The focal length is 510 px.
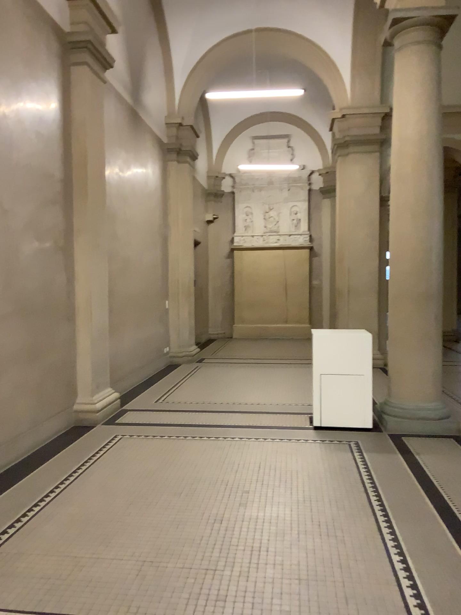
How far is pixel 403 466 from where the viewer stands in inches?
161

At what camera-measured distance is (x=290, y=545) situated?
9.59ft

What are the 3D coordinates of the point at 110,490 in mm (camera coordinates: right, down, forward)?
(-884, 1346, 3715)

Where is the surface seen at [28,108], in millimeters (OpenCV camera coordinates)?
(-1827, -1780, 4586)

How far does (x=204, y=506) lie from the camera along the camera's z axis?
343 cm

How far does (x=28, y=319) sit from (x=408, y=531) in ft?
11.6

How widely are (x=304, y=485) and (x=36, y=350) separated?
8.93 ft

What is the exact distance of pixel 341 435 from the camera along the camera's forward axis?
500cm

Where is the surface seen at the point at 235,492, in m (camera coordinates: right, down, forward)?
(0.03, 1.35, 3.67)

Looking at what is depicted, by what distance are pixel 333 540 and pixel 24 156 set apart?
398 cm

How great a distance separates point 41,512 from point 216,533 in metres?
1.21

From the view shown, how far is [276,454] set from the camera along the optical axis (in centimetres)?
449

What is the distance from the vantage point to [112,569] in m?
2.70

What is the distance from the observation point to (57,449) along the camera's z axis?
15.2ft

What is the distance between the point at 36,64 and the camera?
469 centimetres

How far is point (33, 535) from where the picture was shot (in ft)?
10.0
